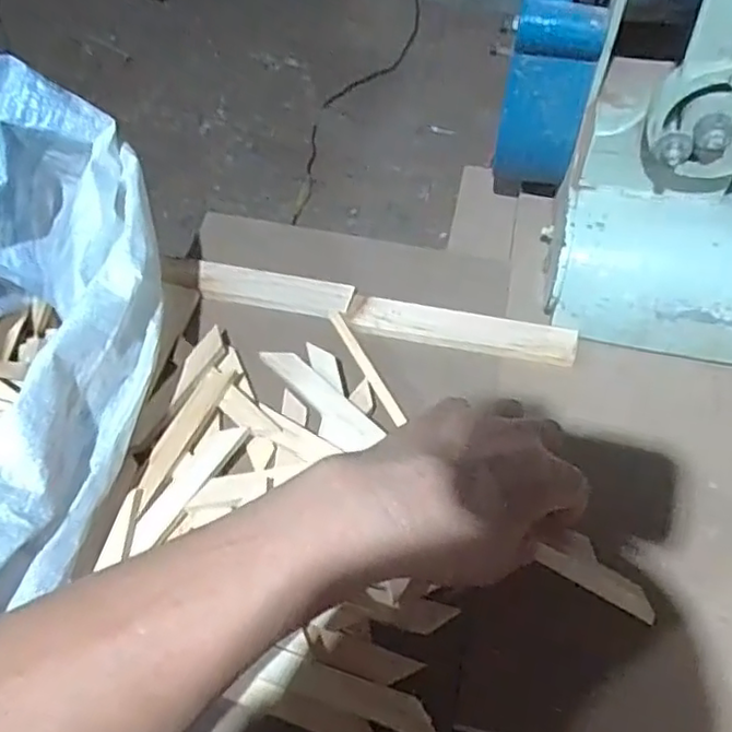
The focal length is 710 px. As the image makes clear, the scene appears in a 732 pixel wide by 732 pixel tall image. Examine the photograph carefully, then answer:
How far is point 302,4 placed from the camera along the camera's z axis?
2237mm

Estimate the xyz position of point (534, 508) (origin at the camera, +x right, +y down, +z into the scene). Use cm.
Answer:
(8.3, 7.0, 34.7)

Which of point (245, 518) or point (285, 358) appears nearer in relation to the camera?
point (245, 518)

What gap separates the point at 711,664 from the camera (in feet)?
1.264

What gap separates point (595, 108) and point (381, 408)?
250 mm

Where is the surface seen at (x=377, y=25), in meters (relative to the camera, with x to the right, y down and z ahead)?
(0.037, -1.087, 2.265)

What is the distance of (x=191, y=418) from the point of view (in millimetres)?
447

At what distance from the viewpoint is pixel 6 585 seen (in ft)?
1.079

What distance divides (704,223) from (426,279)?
7.74 inches

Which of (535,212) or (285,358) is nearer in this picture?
(285,358)

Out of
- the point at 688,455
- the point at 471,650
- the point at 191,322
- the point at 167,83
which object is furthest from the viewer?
the point at 167,83

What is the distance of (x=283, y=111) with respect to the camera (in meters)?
1.975

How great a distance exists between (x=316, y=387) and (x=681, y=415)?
245 mm

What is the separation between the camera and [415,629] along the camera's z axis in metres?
0.390

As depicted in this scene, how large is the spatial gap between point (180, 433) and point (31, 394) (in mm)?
110

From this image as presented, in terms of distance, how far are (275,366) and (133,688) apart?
248 millimetres

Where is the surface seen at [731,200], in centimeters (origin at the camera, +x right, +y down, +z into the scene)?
(24.5, -11.1, 47.6)

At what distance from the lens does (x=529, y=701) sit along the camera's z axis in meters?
0.384

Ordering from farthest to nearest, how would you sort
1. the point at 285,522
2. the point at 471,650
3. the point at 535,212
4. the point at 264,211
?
the point at 264,211 → the point at 535,212 → the point at 471,650 → the point at 285,522

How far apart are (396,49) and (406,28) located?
0.227 feet

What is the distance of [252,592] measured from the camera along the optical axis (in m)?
0.271

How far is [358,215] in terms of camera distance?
173.2 cm

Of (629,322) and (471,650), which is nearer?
(471,650)
